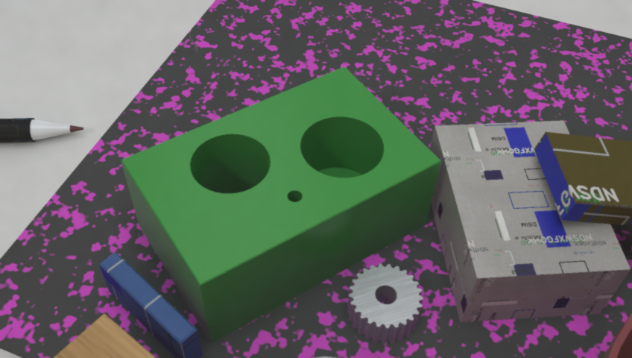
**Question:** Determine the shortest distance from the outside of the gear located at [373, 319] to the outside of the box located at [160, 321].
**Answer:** 6.7 centimetres.

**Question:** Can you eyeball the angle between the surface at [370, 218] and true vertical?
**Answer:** 0 degrees.

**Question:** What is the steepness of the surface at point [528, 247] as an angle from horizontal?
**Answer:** 0 degrees.

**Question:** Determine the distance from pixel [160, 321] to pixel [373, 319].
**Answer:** 9.0 centimetres.

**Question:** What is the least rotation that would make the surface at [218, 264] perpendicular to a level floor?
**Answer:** 90 degrees.

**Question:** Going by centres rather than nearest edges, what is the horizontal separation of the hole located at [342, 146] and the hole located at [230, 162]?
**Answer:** 5.2 centimetres.

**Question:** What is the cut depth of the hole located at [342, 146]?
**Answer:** 3.7 centimetres.

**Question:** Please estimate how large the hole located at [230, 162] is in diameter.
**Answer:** 3.6 centimetres.

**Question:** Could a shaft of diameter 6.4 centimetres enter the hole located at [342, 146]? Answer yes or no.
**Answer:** No.

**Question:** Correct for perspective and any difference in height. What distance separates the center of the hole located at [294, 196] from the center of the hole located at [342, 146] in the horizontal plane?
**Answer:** 3.7 centimetres.

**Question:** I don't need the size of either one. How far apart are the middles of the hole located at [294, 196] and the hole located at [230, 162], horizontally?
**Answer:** 3.5 centimetres.

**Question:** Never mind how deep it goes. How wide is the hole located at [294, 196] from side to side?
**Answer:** 0.7 centimetres.

